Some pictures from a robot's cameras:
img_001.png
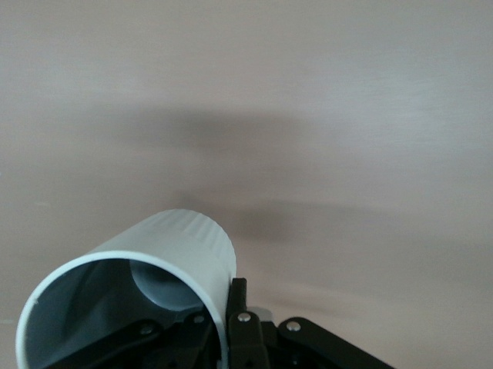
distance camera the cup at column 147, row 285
20.6 cm
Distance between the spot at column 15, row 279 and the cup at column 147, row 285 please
26.0 cm
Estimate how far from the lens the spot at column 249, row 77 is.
25.4 cm
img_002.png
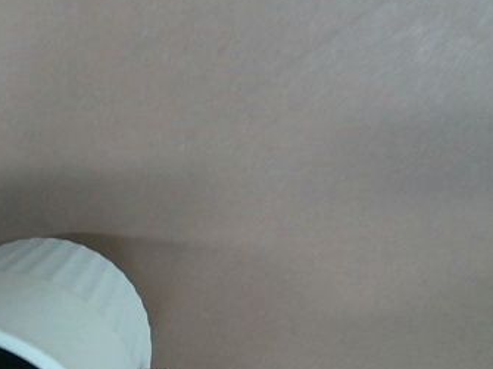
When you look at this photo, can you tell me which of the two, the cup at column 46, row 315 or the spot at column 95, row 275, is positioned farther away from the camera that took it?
The spot at column 95, row 275
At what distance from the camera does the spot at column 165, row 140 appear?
20.5 cm
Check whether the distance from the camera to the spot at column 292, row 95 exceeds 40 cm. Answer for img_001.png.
No
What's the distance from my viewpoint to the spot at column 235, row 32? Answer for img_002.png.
20.4 cm
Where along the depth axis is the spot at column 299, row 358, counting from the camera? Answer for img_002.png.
22.1 cm
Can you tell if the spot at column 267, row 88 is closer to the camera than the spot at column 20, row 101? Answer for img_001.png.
Yes
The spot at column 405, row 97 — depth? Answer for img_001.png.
23.6 cm
